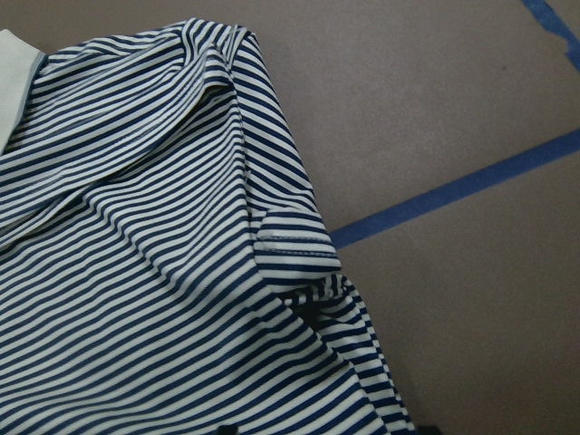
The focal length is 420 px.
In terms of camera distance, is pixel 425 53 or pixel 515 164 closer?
pixel 515 164

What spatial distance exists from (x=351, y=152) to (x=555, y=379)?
0.448 ft

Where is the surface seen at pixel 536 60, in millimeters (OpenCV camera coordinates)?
(127, -81, 217)

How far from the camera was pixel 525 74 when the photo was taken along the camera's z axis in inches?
8.48

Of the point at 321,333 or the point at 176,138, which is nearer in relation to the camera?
the point at 321,333

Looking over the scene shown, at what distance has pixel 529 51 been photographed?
0.219 metres

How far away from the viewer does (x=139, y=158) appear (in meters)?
0.241

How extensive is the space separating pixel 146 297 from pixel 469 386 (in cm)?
15.7

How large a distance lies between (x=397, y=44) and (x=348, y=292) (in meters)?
0.145

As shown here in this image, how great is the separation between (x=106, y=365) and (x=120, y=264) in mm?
52

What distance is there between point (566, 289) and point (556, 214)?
0.112ft

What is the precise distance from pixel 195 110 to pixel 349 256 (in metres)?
0.119

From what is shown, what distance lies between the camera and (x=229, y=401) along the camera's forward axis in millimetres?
193

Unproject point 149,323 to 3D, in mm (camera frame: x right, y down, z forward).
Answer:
(-71, 53, 209)

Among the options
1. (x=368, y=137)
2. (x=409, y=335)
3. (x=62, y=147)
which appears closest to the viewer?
(x=409, y=335)

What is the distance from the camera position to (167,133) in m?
0.238

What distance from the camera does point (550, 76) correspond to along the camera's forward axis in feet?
0.695

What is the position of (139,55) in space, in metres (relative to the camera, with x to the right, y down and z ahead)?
(-0.100, -0.105, 0.275)

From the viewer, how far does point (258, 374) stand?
7.63 inches

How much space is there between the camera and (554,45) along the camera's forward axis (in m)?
0.217

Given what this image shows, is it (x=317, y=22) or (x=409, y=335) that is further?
(x=317, y=22)

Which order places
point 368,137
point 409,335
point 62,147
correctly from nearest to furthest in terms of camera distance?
point 409,335
point 368,137
point 62,147

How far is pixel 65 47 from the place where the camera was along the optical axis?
0.305 metres
